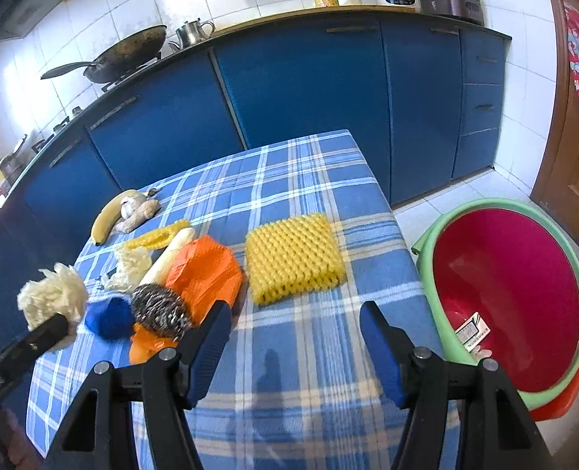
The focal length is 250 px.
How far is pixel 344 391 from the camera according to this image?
0.134 meters

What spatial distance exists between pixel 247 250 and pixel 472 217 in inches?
10.40

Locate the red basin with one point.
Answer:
(511, 297)

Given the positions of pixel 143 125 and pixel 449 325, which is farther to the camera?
pixel 143 125

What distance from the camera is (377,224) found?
227 millimetres

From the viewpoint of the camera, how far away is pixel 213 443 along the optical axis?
0.398 ft

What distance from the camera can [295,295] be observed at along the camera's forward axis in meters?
0.197

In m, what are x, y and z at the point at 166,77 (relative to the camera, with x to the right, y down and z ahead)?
(-0.299, -0.378, 0.447)

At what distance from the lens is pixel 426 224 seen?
893mm

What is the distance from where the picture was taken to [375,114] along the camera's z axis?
2.179ft

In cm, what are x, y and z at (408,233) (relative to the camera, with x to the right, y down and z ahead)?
(46.6, -0.7, 88.7)

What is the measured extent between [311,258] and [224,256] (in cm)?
7.4

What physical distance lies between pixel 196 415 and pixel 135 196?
370mm

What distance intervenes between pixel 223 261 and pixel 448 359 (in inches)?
7.75

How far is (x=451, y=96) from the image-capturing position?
667 millimetres

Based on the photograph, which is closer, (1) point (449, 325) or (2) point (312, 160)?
(1) point (449, 325)

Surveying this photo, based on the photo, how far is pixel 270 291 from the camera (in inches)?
7.48

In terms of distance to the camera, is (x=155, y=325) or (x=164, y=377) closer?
(x=164, y=377)
